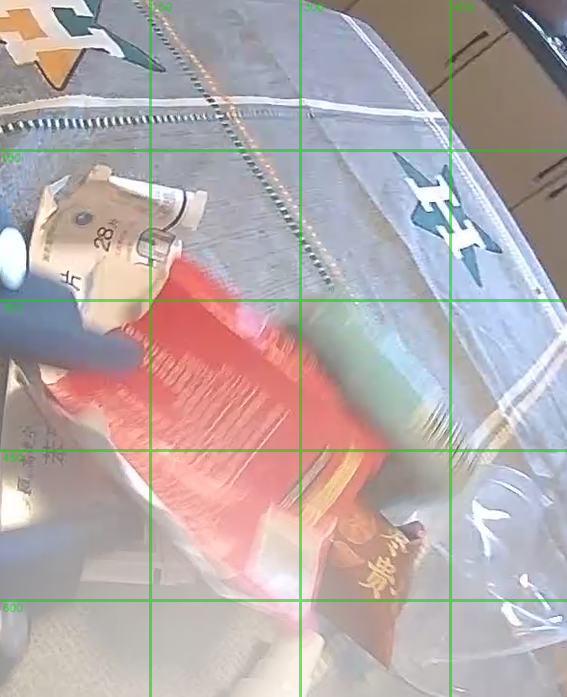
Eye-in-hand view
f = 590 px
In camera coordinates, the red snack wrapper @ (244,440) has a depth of 0.129 meters.
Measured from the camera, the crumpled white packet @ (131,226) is 0.173 meters away.
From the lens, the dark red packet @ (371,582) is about 0.157 meters away.
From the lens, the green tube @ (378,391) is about 0.156 meters away.
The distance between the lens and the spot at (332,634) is 0.175 meters.
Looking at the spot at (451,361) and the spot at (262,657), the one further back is the spot at (451,361).
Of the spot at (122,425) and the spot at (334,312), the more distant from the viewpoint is the spot at (334,312).
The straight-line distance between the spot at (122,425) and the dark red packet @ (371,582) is 0.087 meters.
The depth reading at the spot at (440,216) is 0.377 meters.
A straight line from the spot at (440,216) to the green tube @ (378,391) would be 0.255 meters long.
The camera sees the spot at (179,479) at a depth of 0.117 meters.
